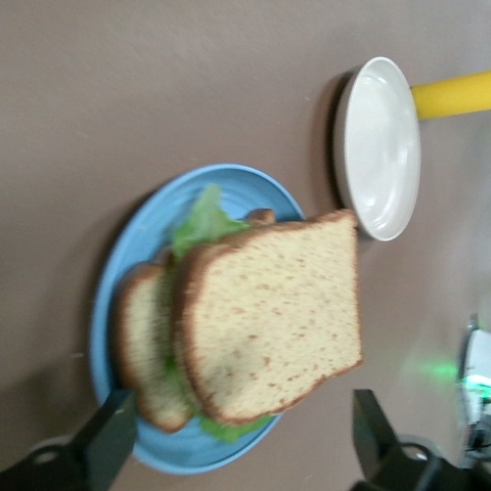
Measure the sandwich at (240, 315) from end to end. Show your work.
Physical span ≈ 16.4 cm
Edges: (223, 439), (256, 211)
Span in pixels = √((256 − 223)² + (439 − 211)²) = 230 px
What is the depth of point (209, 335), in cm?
21.0
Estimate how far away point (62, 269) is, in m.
0.21
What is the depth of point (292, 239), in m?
0.25
